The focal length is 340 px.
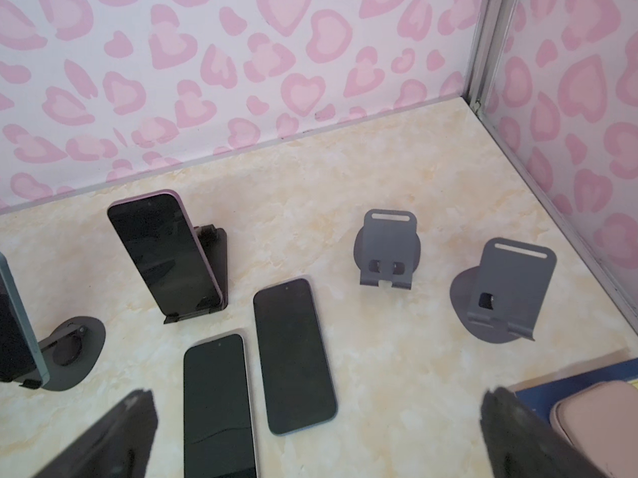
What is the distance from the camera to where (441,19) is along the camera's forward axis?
492 millimetres

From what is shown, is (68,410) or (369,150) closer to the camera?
(68,410)

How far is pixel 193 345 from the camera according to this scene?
1.330 feet

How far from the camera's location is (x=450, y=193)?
0.466 metres

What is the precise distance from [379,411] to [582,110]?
0.410 m

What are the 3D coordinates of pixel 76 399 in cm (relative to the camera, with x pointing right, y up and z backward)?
(-27.3, -16.8, -39.1)

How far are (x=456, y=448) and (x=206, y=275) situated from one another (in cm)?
29.4

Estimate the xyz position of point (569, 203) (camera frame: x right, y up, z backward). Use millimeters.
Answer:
(346, 48, -470)

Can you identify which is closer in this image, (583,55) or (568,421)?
(568,421)

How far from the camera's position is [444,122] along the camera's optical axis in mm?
541

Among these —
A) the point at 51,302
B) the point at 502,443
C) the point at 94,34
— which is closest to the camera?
the point at 502,443

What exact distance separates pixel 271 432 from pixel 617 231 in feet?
1.475

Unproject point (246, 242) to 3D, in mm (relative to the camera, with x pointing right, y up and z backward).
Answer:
(-100, -3, -471)

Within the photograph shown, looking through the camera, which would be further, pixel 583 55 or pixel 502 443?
pixel 583 55

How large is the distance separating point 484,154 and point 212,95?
421 mm

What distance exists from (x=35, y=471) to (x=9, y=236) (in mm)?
356

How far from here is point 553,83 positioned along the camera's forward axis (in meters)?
0.441

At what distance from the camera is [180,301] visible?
1.308 ft

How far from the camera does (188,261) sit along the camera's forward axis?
369 millimetres

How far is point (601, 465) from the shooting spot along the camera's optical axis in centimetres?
27.0

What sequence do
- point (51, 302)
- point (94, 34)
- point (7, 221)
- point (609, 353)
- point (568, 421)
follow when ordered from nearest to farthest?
1. point (568, 421)
2. point (609, 353)
3. point (94, 34)
4. point (51, 302)
5. point (7, 221)

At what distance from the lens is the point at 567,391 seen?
0.322 m

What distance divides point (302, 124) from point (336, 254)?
0.853ft
